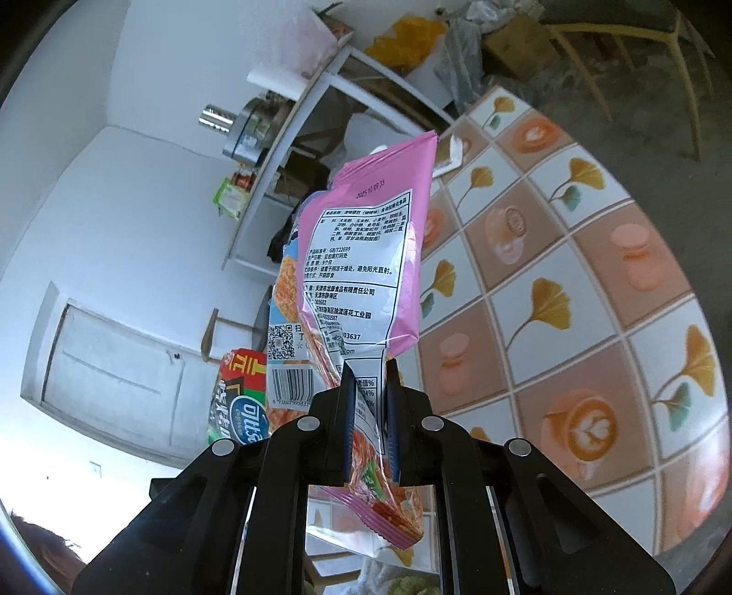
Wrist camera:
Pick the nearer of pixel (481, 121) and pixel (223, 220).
pixel (481, 121)
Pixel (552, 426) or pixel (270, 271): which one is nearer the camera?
pixel (552, 426)
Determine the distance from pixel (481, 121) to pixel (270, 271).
1449 mm
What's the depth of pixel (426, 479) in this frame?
69 mm
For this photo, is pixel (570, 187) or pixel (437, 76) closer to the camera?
pixel (570, 187)
